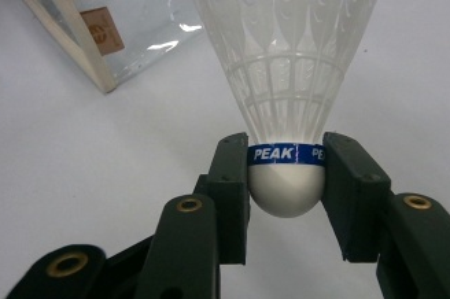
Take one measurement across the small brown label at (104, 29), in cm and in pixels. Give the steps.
True size: about 1.7 cm
Opposite edges: (93, 35), (115, 24)
Size in pixels = sqrt((115 - 93)^2 + (35 - 24)^2) = 25 px
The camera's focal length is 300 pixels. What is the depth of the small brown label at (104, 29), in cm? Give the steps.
Distance = focal length * true size / size in pixels = 300 * 1.7 / 25 = 20.4 cm
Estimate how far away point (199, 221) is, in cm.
6.8
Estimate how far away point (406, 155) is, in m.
0.186
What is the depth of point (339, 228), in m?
0.089
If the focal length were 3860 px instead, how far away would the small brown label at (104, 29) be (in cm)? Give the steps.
Distance = focal length * true size / size in pixels = 3860 * 1.7 / 25 = 262.5 cm
